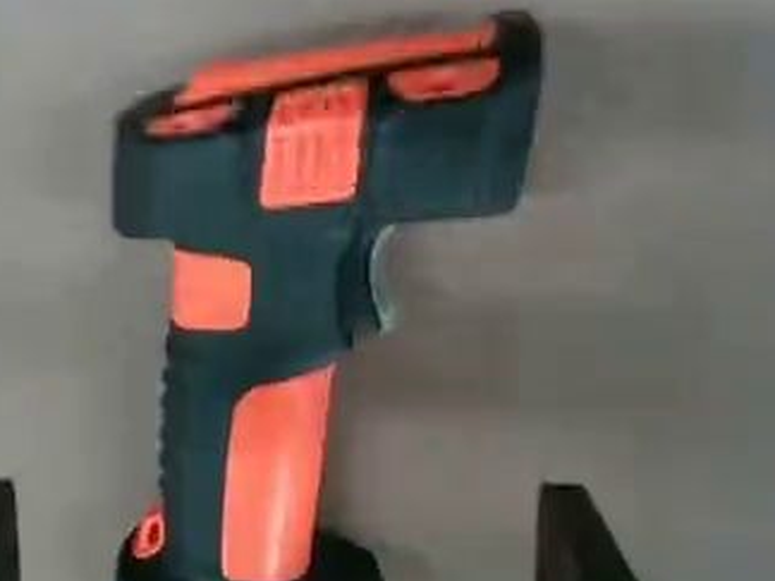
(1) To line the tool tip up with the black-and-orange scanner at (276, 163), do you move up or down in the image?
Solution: up
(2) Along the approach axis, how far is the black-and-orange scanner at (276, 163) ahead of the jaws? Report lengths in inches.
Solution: 2.1
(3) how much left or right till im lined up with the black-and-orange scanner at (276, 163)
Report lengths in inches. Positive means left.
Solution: +0.2
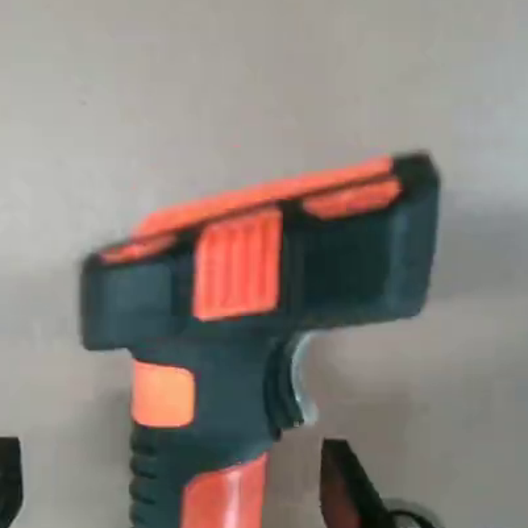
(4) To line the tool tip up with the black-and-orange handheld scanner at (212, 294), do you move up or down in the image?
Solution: up
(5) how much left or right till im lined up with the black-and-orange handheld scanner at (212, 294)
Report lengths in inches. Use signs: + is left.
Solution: -0.5
